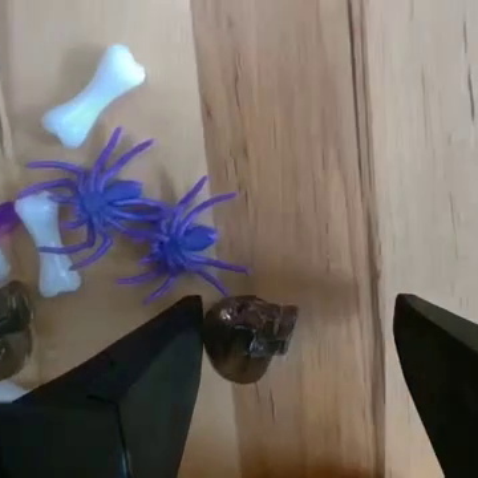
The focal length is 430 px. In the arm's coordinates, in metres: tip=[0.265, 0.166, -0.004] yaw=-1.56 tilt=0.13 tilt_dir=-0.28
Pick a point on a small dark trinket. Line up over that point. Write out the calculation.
Small dark trinket: at (248, 324)
Going straight down, the gripper lands at: (303, 304)
Offset right in the image ≈ -0.015 m
Offset up in the image ≈ -0.001 m
Image right, in the arm's axes = (cos(yaw), sin(yaw)) = (cos(-1.56), sin(-1.56)) = (0.011, -1.000)
Image up, in the arm's axes = (-sin(yaw), cos(yaw)) = (1.000, 0.011)
Move = offset right × image right + offset up × image up = -0.015 × (0.011, -1.000) + (-0.001) × (1.000, 0.011) = (-0.001, 0.015) m
Goal = tip + move = (0.265, 0.166) + (-0.001, 0.015) = (0.264, 0.181) m
Distance to move = √((-0.001)² + 0.015²) = 0.015 m
Lined up already (within 0.02 m)? 0.015 < 0.02, so yes
